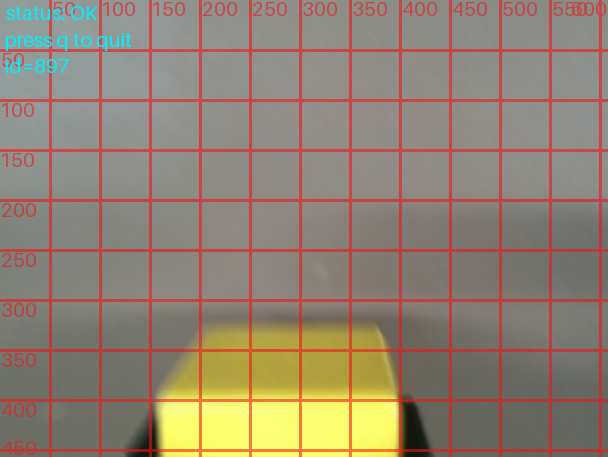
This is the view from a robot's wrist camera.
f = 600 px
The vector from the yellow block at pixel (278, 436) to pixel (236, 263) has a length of 8.5 centimetres.
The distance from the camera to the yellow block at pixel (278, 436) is 12.9 centimetres.
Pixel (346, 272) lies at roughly 20.4 centimetres from the camera.
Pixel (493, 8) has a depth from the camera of 18.8 centimetres.
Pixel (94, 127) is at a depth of 20.2 centimetres.
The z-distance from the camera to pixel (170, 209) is 20.4 centimetres.
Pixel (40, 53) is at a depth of 19.9 centimetres.
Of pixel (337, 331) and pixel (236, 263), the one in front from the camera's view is pixel (337, 331).
